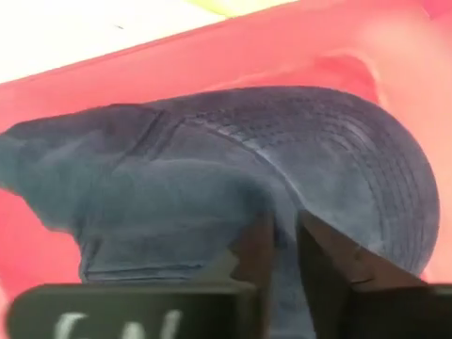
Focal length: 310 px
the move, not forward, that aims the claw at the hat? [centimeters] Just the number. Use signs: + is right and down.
(-4.8, -1.7)
